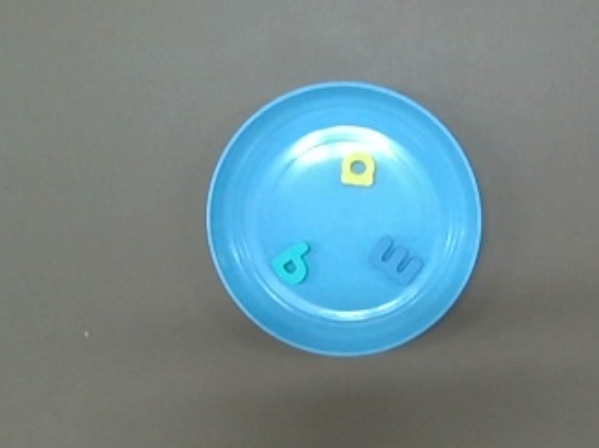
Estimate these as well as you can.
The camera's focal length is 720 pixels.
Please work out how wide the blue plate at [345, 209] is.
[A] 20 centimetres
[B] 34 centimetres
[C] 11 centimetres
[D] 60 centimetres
[A]
